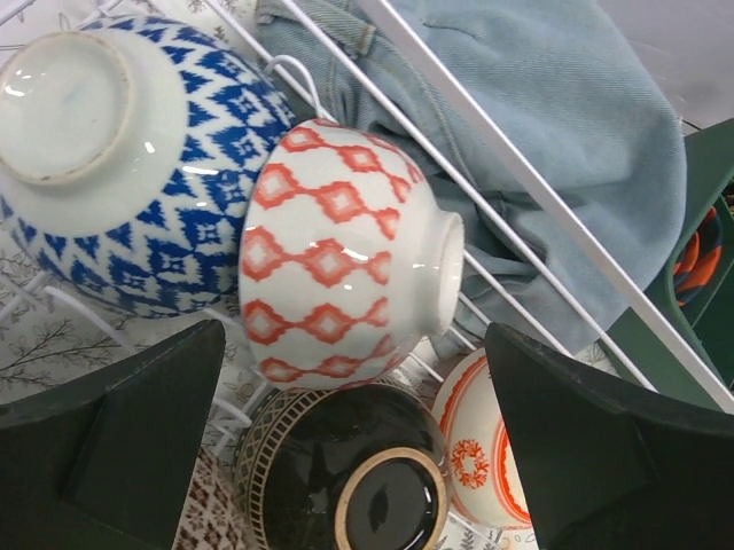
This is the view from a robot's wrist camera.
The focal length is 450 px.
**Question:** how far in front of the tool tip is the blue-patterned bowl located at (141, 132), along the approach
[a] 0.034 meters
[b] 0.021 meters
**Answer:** a

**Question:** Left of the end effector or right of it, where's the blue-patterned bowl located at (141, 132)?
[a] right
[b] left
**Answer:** b

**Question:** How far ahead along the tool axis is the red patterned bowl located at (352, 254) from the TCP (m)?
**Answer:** 0.017 meters

